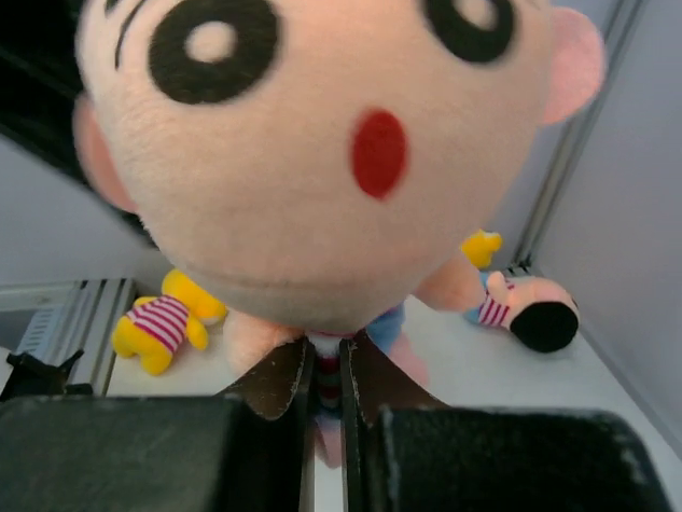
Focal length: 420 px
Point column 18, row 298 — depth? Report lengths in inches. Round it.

Around 26in.

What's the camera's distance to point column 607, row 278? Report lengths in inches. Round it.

Looks like 25in.

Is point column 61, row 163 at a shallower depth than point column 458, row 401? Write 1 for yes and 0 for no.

1

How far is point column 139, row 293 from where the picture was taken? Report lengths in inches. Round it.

29in from the camera.

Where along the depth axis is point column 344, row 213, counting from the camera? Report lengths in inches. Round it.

Looks like 3in.

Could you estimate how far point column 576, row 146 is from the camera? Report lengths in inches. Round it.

About 26in from the camera.

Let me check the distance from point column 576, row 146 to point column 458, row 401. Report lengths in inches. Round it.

approx 18in

